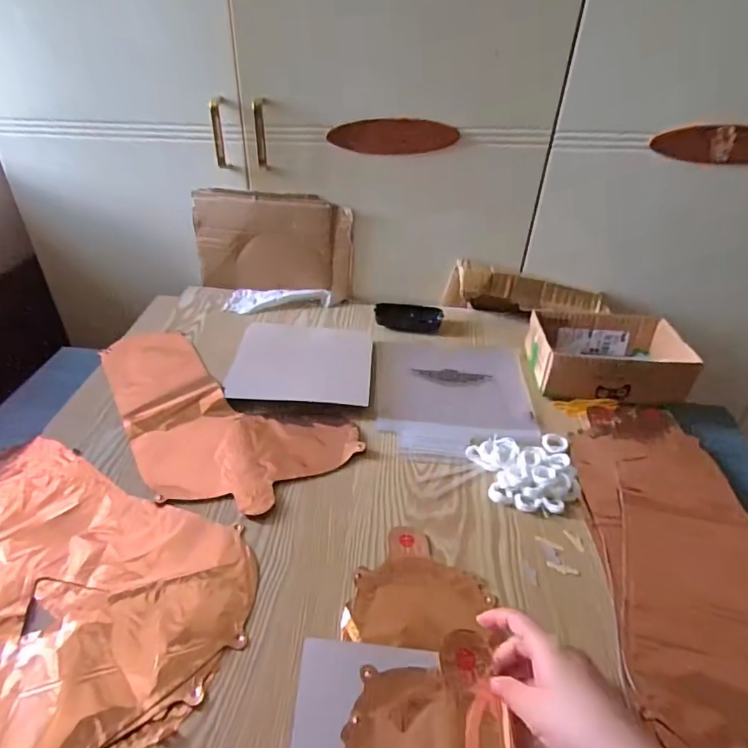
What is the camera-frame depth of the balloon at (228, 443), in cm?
66.0
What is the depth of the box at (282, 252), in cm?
86.2
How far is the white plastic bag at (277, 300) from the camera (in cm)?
86.5
